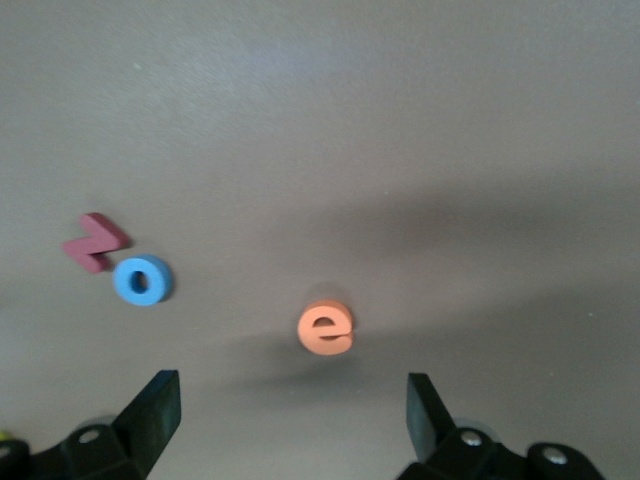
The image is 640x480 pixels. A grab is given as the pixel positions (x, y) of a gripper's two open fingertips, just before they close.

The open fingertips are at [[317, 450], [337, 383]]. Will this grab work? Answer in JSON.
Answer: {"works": false, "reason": "misses"}

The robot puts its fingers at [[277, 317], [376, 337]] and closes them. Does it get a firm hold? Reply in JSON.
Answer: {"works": true}

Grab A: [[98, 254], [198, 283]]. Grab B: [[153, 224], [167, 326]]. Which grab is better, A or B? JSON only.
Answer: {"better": "B", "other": "blocked"}

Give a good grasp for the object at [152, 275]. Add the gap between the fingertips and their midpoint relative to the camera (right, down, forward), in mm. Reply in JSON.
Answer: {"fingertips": [[129, 329], [161, 221]], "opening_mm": 63, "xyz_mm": [-88, 18, 192]}

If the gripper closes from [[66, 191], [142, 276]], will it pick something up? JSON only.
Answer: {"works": false, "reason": "blocked"}

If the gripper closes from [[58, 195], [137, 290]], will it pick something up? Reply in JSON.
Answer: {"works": false, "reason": "blocked"}

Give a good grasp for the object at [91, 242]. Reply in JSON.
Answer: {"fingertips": [[72, 287], [127, 196]]}

